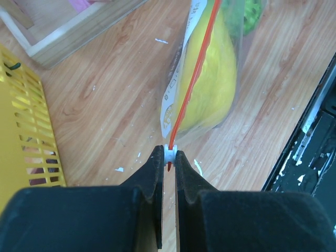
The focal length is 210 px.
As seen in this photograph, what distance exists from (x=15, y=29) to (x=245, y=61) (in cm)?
41.0

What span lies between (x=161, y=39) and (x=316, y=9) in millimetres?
309

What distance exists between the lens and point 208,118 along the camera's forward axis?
0.223 m

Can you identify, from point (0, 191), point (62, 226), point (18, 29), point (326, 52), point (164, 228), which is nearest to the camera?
point (62, 226)

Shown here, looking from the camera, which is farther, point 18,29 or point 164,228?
point 18,29

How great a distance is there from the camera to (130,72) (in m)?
0.387

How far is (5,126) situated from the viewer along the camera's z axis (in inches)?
9.43

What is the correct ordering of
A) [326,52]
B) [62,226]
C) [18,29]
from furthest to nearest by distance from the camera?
[326,52]
[18,29]
[62,226]

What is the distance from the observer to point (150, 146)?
1.197 ft

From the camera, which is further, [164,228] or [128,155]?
[128,155]

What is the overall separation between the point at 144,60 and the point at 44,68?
0.194 meters

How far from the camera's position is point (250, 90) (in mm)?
375

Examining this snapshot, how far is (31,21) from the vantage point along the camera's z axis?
0.396 meters

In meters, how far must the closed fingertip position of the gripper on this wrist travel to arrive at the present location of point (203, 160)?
0.220

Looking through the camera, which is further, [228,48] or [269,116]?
[269,116]

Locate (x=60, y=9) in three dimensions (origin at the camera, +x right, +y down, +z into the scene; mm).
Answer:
(-222, -236, 404)

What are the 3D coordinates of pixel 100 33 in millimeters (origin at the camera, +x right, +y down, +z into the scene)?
(-139, -185, 398)

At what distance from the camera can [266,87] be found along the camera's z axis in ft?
1.233

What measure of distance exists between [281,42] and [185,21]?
0.623ft

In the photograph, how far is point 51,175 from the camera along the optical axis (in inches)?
12.10

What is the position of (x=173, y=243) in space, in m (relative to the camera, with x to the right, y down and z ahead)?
(0.001, 0.041, 0.073)

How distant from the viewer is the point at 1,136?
0.227 meters

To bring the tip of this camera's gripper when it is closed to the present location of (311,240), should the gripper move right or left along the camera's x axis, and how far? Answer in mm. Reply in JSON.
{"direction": "right", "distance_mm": 21}

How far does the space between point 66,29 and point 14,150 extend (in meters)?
0.219

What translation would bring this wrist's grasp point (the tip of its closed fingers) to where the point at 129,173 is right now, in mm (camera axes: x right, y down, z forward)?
(-72, 60, 210)

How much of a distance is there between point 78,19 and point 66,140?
0.211 meters

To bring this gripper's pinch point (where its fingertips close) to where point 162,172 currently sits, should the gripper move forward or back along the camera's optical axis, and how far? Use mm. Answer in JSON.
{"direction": "back", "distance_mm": 51}
